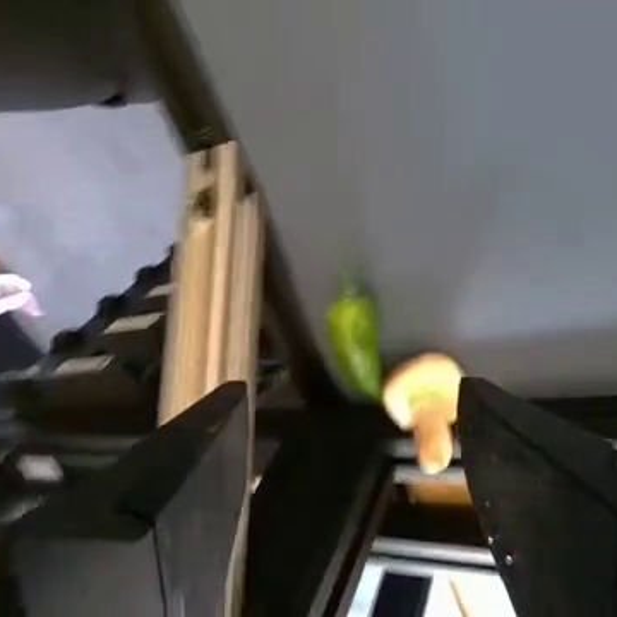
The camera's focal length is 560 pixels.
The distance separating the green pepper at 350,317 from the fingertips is 94 millimeters.
